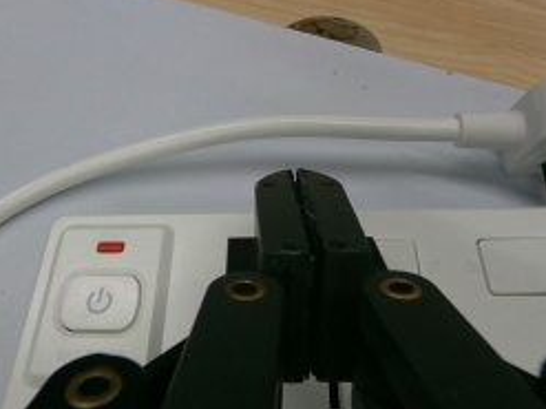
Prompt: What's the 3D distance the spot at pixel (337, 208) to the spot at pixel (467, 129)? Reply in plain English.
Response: roughly 6.9 centimetres

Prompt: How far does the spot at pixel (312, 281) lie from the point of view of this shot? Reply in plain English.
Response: It's about 7.8 centimetres away.

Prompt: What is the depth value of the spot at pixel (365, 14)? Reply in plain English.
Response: 22.9 centimetres, roughly.

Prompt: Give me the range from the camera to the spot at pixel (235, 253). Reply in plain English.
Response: It's 9.1 centimetres away.

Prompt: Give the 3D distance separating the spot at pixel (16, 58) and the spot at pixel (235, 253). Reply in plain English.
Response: Somewhere around 15.7 centimetres.

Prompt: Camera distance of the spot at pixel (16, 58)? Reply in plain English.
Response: 19.1 centimetres or so.

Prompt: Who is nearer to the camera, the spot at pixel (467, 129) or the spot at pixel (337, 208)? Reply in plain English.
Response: The spot at pixel (337, 208), by the look of it.

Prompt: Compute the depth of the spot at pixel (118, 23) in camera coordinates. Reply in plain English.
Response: Somewhere near 20.0 centimetres.

